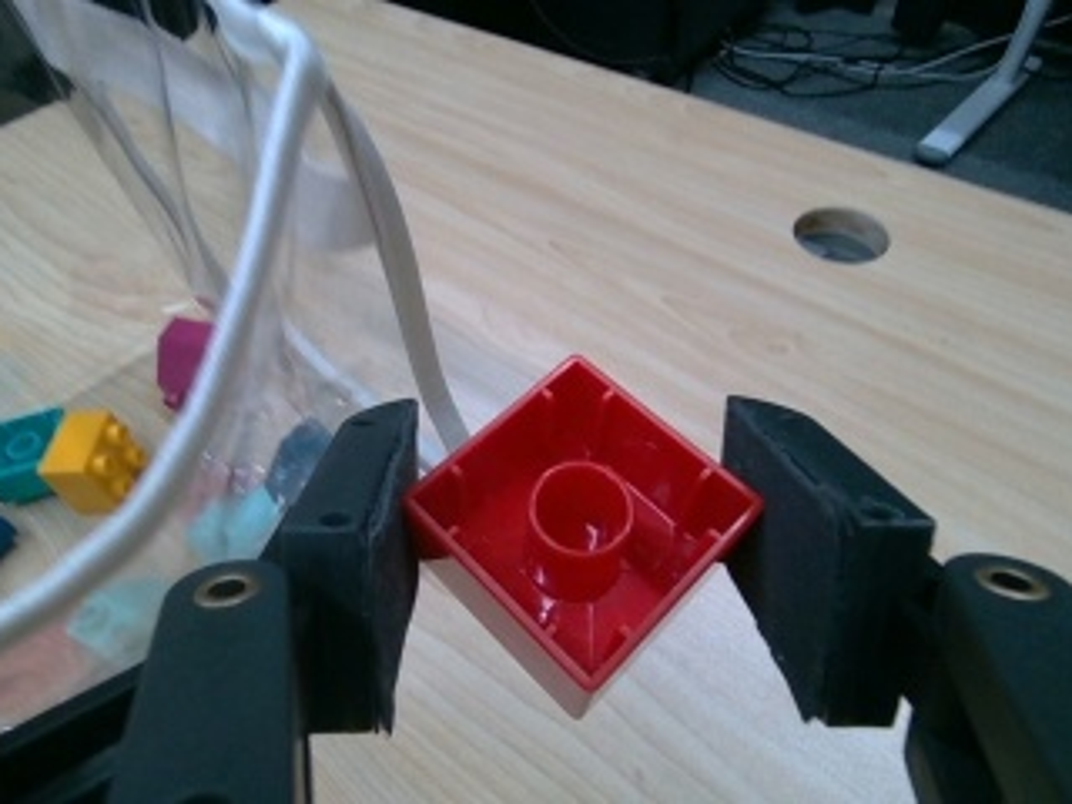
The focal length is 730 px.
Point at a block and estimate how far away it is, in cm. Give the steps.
Location: (92, 463)
Endpoints: (58, 494), (124, 427)
Apparent span = sqrt((124 - 58)**2 + (494 - 427)**2) = 94 px
True span ~ 3.6 cm
Depth = focal length * true span / apparent span = 730 * 3.6 / 94 = 28.0 cm
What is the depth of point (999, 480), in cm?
28.9
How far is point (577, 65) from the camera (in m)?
0.538
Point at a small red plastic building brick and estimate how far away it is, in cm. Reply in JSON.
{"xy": [581, 510], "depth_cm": 9.2}
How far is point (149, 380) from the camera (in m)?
0.360
